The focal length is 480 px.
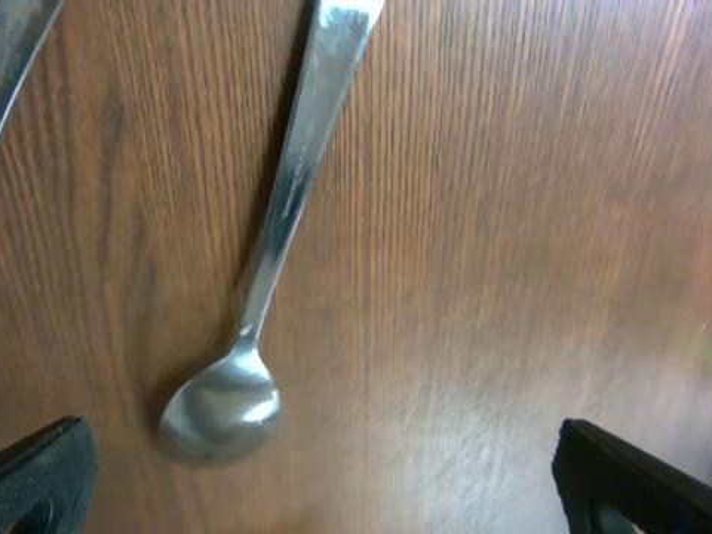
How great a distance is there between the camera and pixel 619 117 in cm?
18.0

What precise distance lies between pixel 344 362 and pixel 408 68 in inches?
4.29

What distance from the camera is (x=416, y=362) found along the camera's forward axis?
0.657 feet

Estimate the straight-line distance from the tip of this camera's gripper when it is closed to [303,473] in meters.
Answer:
0.128

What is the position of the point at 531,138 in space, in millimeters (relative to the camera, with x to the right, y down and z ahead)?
(61, -45, 174)

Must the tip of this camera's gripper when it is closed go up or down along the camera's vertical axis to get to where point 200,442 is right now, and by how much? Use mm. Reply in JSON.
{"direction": "down", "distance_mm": 34}

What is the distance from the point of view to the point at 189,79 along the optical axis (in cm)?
13.5

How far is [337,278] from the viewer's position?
0.174 metres

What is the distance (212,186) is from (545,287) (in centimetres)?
13.8

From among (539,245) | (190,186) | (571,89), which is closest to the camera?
(190,186)

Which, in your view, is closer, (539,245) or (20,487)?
(20,487)

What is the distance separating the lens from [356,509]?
0.743 feet

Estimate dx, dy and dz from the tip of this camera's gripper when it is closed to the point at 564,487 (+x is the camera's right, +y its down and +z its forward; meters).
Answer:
(0.047, 0.008, 0.001)

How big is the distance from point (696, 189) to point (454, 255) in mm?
106

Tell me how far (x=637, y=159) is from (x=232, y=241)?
0.154 metres

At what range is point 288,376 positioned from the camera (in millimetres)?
186

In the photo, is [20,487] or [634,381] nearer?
[20,487]

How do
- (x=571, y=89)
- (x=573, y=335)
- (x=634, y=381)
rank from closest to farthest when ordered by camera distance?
(x=571, y=89)
(x=573, y=335)
(x=634, y=381)

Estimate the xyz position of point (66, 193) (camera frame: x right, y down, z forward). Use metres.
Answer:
(-0.087, -0.022, 0.137)

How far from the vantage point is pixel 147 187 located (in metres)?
0.143

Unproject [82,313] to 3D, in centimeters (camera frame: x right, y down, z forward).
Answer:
(-9.1, 1.6, 15.3)

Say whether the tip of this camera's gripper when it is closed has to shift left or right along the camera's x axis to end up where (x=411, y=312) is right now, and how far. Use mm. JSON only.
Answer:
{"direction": "right", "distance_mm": 29}

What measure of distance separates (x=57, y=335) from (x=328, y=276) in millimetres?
94

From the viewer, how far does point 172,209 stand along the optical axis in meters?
0.148

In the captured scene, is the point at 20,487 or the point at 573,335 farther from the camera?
the point at 573,335

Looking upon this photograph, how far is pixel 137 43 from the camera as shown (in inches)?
5.03

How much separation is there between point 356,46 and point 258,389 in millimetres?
125
